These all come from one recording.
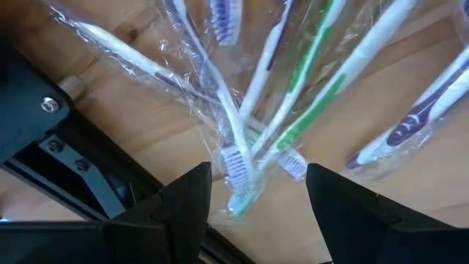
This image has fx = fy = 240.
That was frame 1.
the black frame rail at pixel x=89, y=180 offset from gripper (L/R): Left 0.11m.
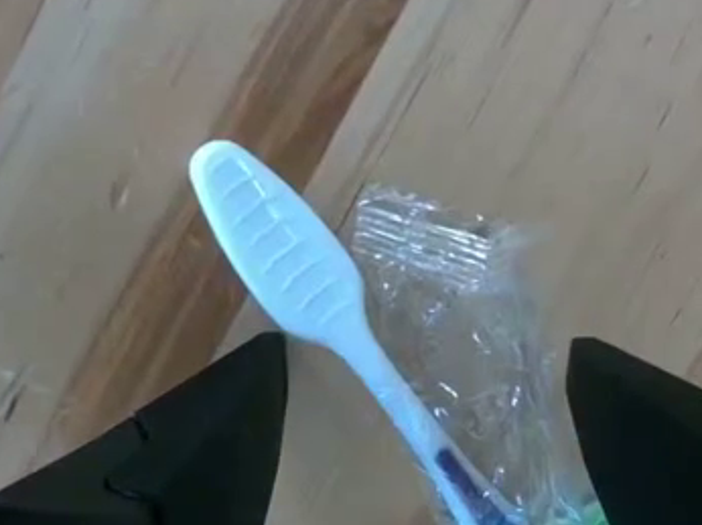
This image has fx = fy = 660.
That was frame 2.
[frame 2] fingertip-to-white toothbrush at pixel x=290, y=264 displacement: Left 0.02m, up 0.02m, back 0.01m.
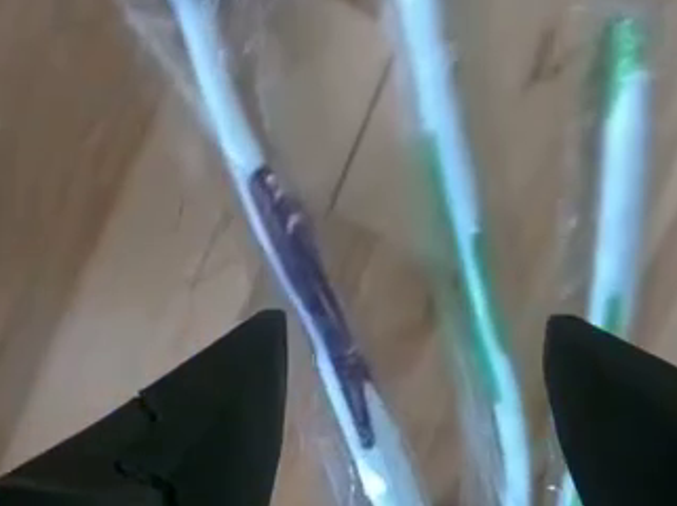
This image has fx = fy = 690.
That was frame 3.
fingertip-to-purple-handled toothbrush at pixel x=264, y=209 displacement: Left 0.03m, up 0.01m, forward 0.04m.
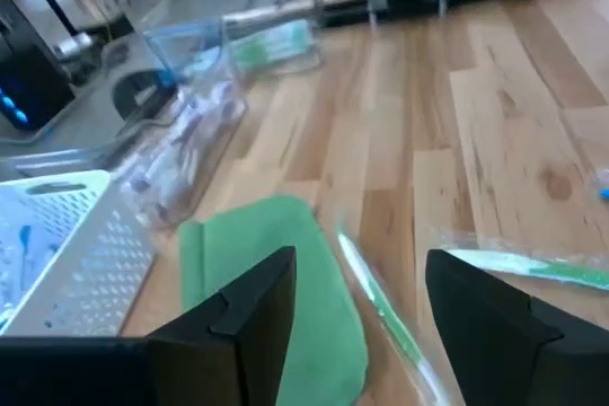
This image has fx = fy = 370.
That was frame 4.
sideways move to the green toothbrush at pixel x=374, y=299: Right 0.02m.
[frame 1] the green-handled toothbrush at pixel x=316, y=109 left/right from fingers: Right 0.04m.
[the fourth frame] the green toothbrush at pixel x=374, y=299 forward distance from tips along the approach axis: 0.11m.
